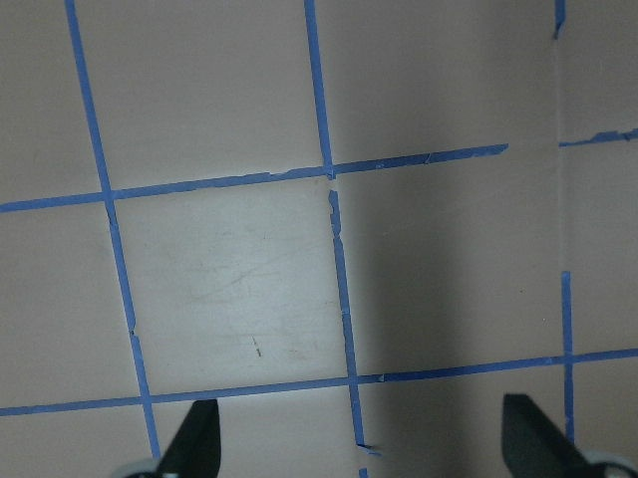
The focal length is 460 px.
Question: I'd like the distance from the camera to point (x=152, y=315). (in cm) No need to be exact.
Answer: 52cm.

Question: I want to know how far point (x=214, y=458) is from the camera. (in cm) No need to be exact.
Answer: 14cm.

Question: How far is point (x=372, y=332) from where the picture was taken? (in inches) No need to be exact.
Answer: 20in.

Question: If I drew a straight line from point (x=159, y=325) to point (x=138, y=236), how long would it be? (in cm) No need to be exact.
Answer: 10cm.

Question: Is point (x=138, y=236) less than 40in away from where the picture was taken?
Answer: Yes.

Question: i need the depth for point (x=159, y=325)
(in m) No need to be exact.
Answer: 0.52m.

